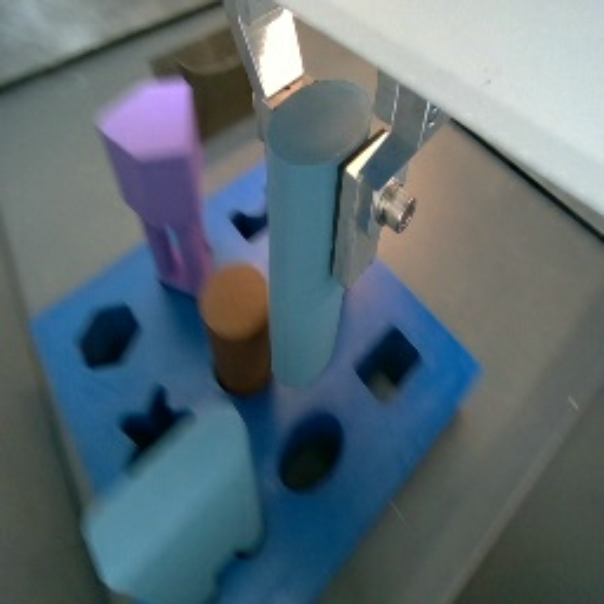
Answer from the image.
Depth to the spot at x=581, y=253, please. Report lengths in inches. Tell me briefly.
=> Close to 14.5 inches.
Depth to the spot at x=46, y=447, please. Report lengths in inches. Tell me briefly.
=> Close to 10.3 inches.
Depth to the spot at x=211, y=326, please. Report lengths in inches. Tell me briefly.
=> Close to 8.1 inches.
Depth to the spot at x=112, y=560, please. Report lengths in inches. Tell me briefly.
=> Close to 4.3 inches.
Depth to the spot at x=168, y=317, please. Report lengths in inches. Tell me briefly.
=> Close to 10.6 inches.
